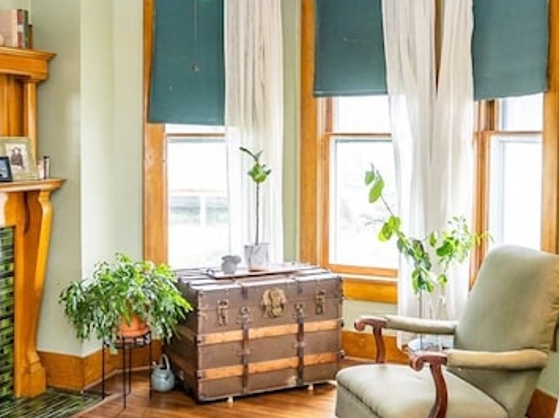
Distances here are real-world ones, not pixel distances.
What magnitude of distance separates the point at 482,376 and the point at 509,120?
1.60 metres

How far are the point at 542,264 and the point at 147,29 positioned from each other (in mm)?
2763

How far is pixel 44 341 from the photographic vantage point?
4366 millimetres

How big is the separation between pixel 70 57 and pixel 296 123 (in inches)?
63.3

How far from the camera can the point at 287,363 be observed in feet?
14.1

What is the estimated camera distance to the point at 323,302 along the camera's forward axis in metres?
4.37

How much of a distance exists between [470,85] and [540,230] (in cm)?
94

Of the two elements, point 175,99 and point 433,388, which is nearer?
point 433,388

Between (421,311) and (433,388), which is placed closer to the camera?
(433,388)

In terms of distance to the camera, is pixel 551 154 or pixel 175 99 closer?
pixel 551 154

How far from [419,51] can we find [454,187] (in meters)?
0.90

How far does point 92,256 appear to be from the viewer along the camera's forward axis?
4308 mm

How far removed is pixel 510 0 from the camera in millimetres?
3948

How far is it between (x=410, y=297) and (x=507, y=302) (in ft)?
3.80

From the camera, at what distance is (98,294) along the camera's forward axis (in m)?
3.95

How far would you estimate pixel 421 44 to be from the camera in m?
4.47

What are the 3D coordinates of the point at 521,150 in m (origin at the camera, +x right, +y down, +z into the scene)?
(1.41, -0.35, 4.17)

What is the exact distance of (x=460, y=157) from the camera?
14.1 ft

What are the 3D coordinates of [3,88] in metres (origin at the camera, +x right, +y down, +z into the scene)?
(-1.61, -0.70, 4.01)

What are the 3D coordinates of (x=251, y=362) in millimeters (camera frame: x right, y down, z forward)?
(-169, 894, 4187)

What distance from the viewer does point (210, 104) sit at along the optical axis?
4652mm
